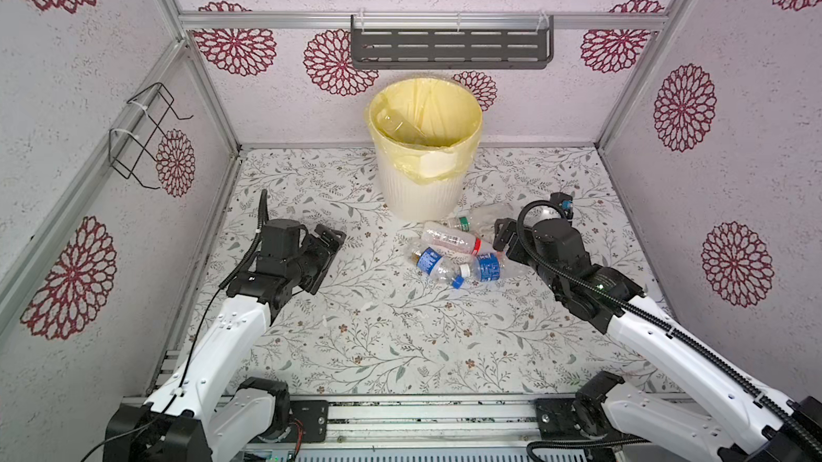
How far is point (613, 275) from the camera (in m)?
0.561
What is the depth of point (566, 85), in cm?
112.6
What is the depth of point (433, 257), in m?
0.923
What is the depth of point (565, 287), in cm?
57.9
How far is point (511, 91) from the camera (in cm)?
113.7
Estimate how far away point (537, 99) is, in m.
1.157
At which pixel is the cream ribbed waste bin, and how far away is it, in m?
(397, 192), 1.108 m
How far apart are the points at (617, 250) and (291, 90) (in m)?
0.987
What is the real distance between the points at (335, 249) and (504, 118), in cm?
72.6
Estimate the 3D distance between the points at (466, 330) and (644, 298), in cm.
42.7
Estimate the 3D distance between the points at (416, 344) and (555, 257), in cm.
40.7
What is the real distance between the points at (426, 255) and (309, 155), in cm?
52.0
